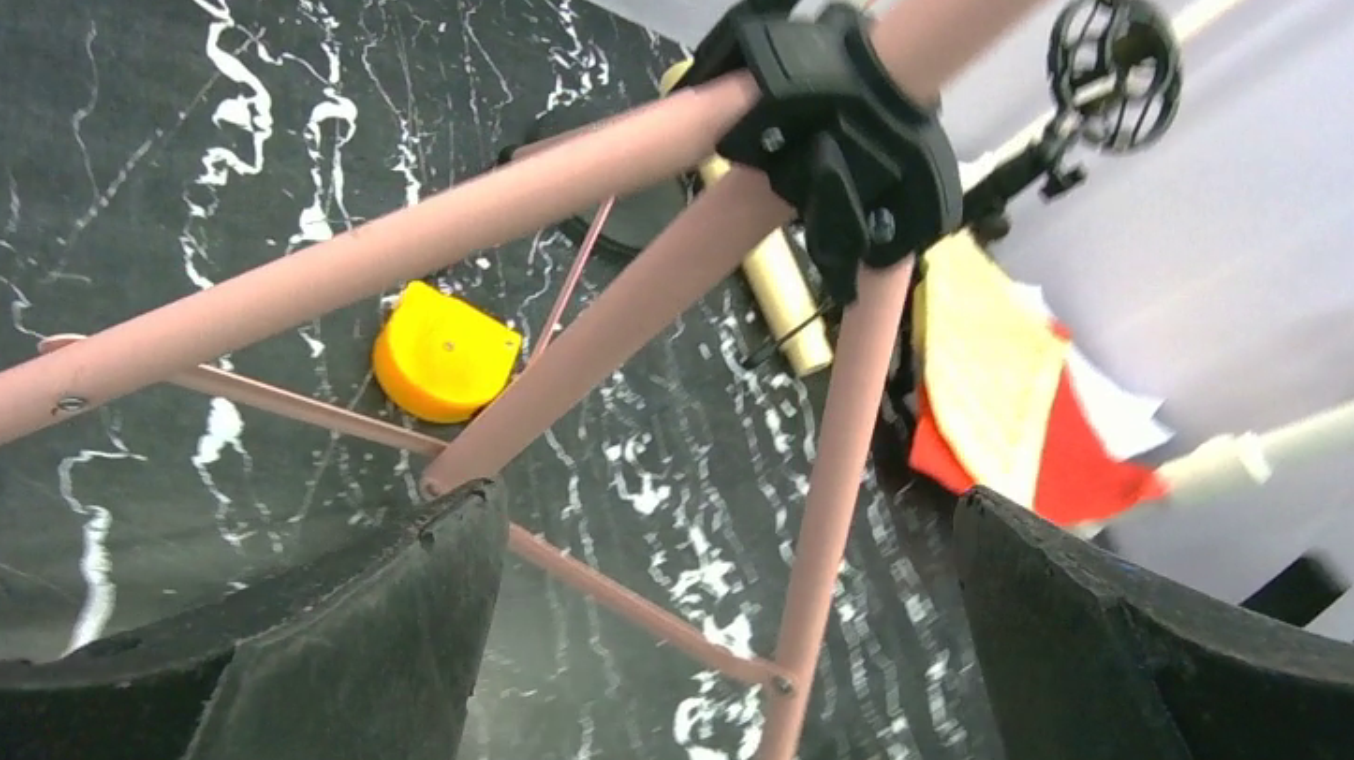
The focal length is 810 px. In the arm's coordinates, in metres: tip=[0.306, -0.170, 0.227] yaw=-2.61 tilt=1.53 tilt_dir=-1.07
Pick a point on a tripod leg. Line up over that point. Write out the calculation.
Tripod leg: at (868, 334)
Where the gripper would land: (354, 738)
Gap right in the picture ≈ 0.031 m
Gap up in the picture ≈ 0.050 m
Picture right, in the arm's axes = (cos(yaw), sin(yaw)) = (cos(-2.61), sin(-2.61)) = (-0.862, -0.507)
Picture up, in the arm's axes = (-sin(yaw), cos(yaw)) = (0.507, -0.862)
Move = gap right · picture right + gap up · picture up = 0.031 · (-0.862, -0.507) + 0.050 · (0.507, -0.862) = (-0.001, -0.059) m
Target = tip + move = (0.306, -0.170) + (-0.001, -0.059) = (0.305, -0.229) m
Length of the move = √((-0.001)² + (-0.059)²) = 0.059 m
Already lined up (within 0.02 m)? 0.059 ≥ 0.02, so no
